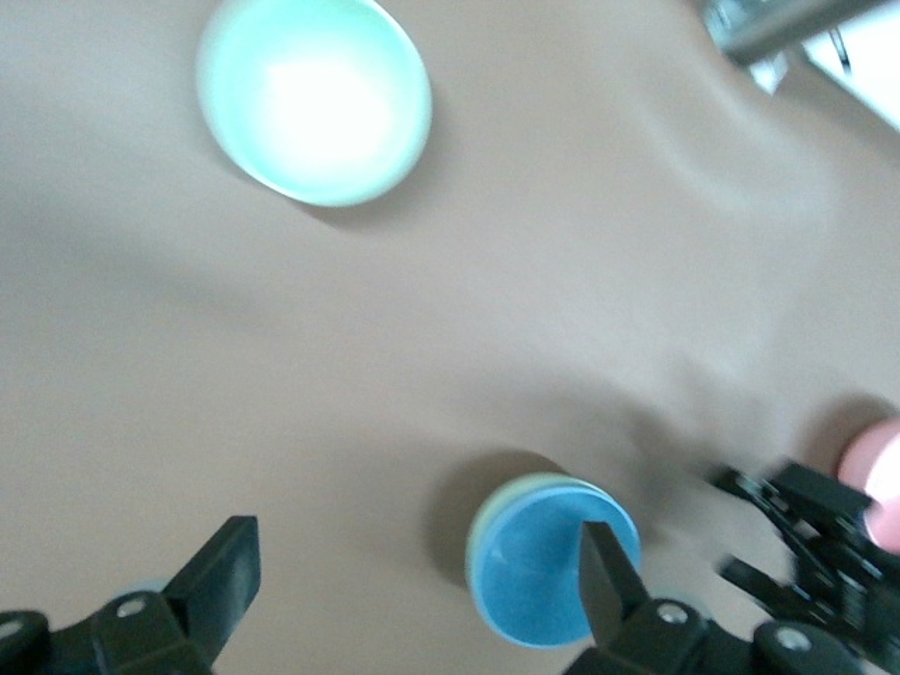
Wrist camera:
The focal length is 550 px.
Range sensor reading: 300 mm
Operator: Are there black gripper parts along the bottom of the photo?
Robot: Yes, black gripper parts reach in along the bottom edge.
Operator: Can you see if the green bowl at pixel (481,532) is left of the fingertips?
Robot: No.
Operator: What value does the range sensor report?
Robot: The range sensor reports 300 mm.
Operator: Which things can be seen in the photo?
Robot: Coloured containers, black gripper parts, a pale surface, a metallic bar
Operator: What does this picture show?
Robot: A robot's black gripper is over a pale surface holding several pastel-coloured containers, with another black mechanical part at the right.
